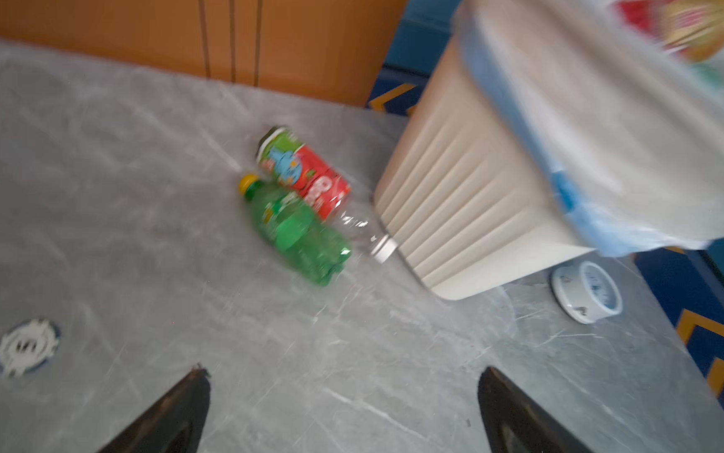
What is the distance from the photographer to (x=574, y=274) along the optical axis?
454 millimetres

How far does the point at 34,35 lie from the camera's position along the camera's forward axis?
34.1 cm

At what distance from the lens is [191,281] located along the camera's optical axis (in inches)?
11.42

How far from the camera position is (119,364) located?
0.238 meters

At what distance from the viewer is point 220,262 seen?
0.310 metres

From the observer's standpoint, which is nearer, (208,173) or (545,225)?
(545,225)

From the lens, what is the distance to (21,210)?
0.261 m

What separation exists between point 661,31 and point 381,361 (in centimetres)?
32.9

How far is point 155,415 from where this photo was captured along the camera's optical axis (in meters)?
0.069

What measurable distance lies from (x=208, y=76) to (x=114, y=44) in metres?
0.120

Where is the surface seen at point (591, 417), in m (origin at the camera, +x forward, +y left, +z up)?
(0.396, -0.305, -0.239)

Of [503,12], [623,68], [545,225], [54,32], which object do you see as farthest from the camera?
[54,32]

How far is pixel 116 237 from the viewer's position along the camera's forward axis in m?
0.282

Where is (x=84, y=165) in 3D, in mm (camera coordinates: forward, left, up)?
(302, 319, 65)

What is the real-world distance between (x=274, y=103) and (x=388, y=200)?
0.252 meters

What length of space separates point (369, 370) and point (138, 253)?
0.276 metres

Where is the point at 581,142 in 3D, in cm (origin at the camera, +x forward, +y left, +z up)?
(18.1, -13.4, 4.8)

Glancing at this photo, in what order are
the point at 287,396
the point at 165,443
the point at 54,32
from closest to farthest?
the point at 165,443
the point at 287,396
the point at 54,32

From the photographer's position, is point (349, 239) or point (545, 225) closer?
point (545, 225)

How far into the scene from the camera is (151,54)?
0.393m

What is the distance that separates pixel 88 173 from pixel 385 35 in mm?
437

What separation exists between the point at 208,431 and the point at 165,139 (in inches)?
12.75

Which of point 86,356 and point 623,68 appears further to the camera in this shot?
point 86,356
